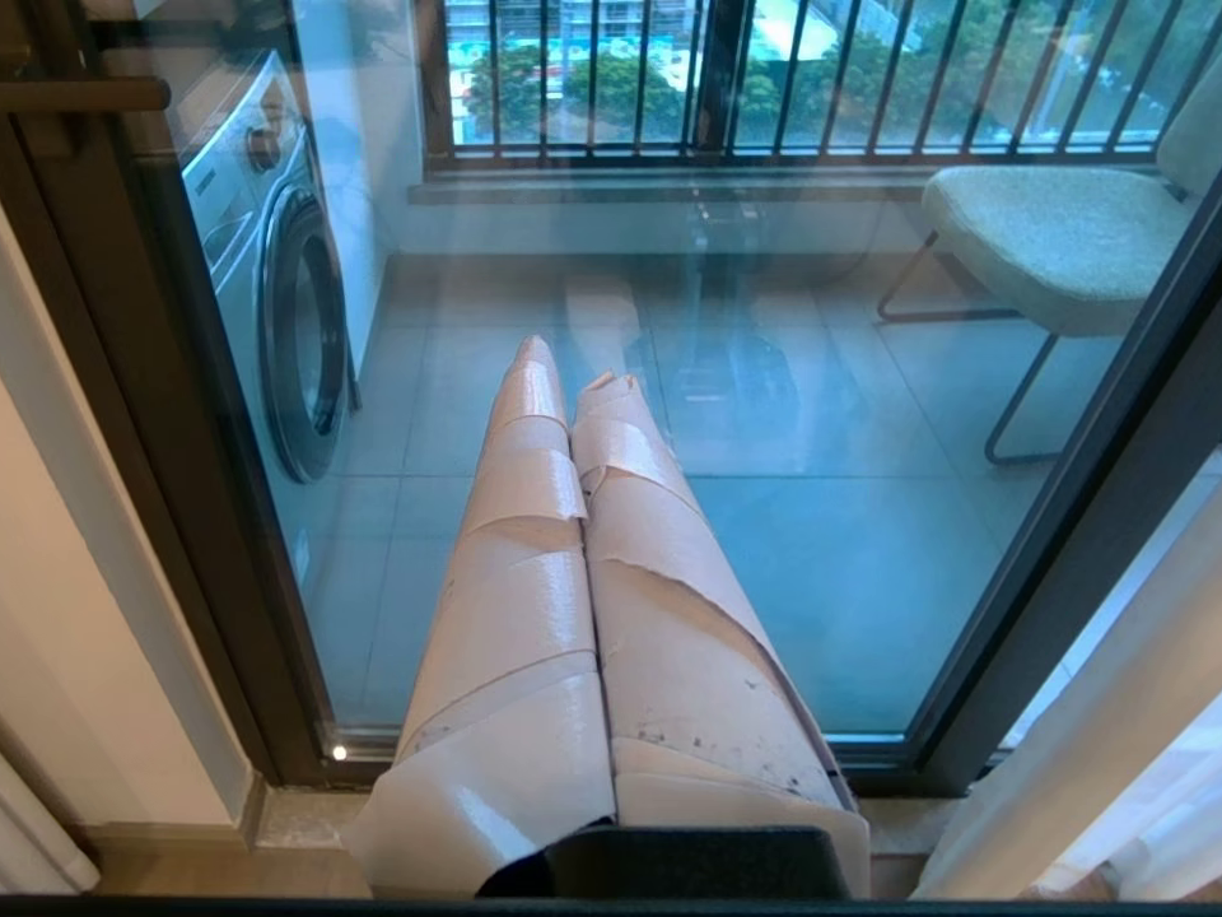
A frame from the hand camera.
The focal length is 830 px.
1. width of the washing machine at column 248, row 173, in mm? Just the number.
111
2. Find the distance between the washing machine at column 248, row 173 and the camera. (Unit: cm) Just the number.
65.8
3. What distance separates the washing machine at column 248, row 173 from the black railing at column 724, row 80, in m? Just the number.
0.373
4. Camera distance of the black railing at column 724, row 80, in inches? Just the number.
23.6
